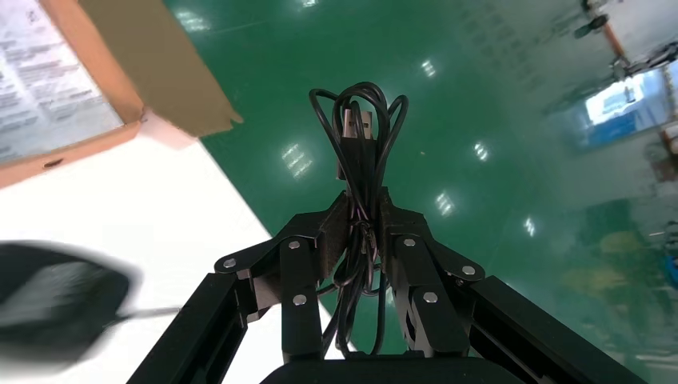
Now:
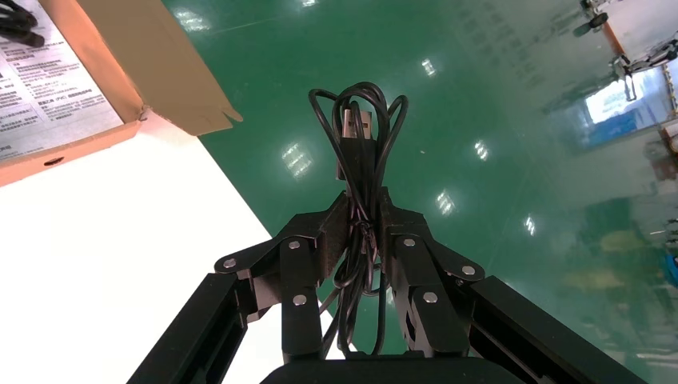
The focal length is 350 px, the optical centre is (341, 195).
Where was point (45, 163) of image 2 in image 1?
[45, 165]
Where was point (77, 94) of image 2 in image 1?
[77, 95]
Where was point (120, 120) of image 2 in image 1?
[120, 121]
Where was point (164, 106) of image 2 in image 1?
[165, 107]
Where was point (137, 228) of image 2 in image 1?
[137, 229]
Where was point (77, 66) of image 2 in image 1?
[77, 66]
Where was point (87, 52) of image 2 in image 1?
[87, 53]
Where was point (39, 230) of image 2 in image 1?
[39, 230]
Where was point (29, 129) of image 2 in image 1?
[29, 129]
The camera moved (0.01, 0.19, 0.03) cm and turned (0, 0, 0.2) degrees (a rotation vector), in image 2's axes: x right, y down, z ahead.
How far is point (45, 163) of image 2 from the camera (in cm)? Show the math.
Same point in image 1: (45, 165)
Lens distortion: small
Without the rotation = (45, 165) rotated by (0, 0, -0.2) degrees = (45, 166)
Disparity in y = 166 - 163 = 3 px, too small to triangulate
Estimated depth ~ 35.0 cm
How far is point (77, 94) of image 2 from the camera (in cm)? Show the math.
Same point in image 1: (77, 95)
Lens distortion: small
Without the rotation = (77, 95) rotated by (0, 0, -0.2) degrees = (77, 96)
Disparity in y = 96 - 94 = 2 px, too small to triangulate
Estimated depth ~ 39.8 cm
